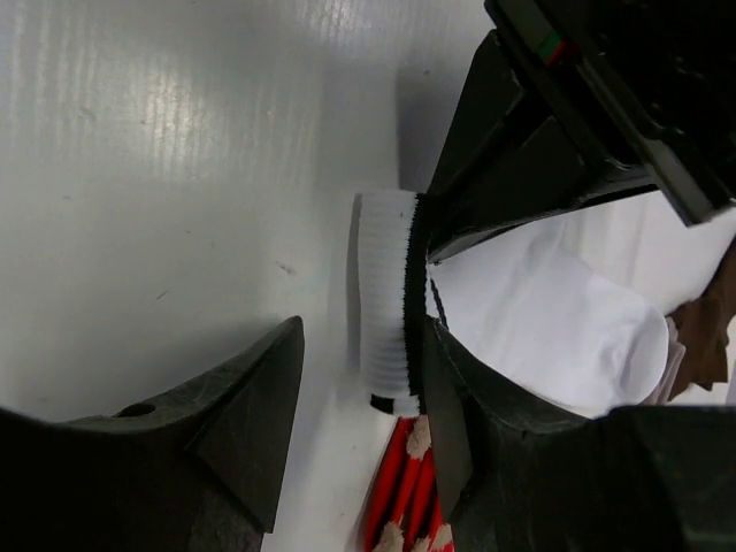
The range from the camera to the surface at (x=208, y=304) is 14.0 cm.
The camera is separated from the surface at (x=199, y=193) by 13.3 cm.
From the viewpoint of this photo, the surface at (x=492, y=235) is 16.3 cm away.
The surface at (x=441, y=237) lies at roughly 15.6 cm from the camera.
Out of the surface at (x=179, y=531) and the surface at (x=469, y=291), closest to the camera is the surface at (x=179, y=531).
Judging by eye, the surface at (x=682, y=67) is 9.1 cm from the camera.
The straight-line distance between the surface at (x=199, y=193) and the surface at (x=179, y=531) is 9.4 cm.
